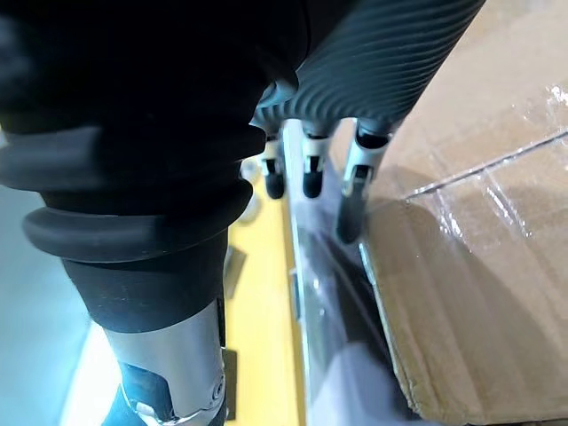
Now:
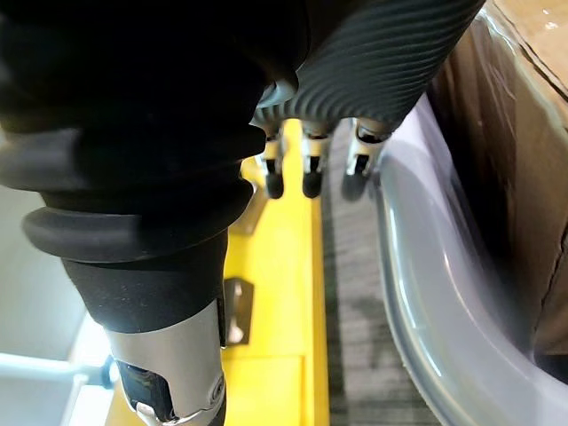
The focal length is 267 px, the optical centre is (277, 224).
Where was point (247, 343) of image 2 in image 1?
[234, 418]
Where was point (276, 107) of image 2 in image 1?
on the gripper
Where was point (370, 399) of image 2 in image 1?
out of view
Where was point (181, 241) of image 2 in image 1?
on the gripper
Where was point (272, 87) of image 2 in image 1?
on the gripper
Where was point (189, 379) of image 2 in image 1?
on the gripper
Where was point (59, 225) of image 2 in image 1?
on the gripper
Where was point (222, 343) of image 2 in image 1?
on the gripper
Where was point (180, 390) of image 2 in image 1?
on the gripper
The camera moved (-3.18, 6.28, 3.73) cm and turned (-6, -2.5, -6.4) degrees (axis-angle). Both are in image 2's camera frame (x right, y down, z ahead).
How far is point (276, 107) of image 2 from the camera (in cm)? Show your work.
Same point in image 1: it moves with the camera, so can't triangulate
Depth ≈ 8.6 cm
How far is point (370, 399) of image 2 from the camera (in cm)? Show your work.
Same point in image 1: out of view, so can't triangulate
Depth ≈ 44.9 cm
